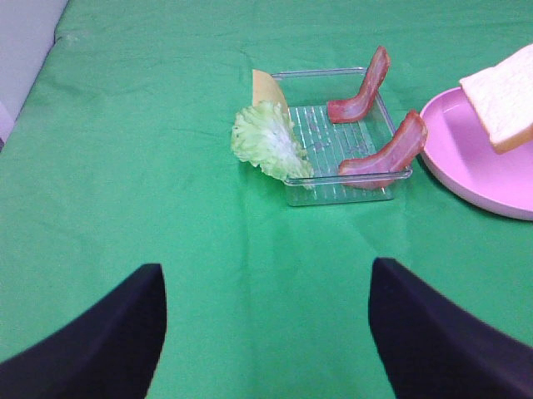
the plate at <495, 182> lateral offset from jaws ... 26 cm to the right
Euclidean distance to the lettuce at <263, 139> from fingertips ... 33 cm
